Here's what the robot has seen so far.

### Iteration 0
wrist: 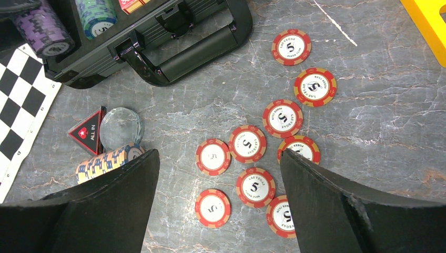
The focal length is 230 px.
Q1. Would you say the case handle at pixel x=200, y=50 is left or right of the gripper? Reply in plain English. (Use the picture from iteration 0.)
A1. For the case handle at pixel x=200, y=50, it's left.


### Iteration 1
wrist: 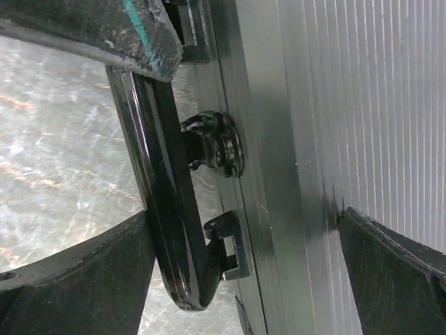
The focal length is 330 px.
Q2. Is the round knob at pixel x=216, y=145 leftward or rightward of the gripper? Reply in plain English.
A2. That's left.

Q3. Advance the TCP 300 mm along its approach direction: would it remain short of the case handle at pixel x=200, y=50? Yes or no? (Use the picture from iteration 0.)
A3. no

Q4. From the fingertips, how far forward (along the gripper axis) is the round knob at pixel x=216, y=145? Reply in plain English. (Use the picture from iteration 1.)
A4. About 17 mm.

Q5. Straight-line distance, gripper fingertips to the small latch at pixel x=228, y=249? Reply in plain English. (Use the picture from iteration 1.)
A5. 31 mm, roughly.

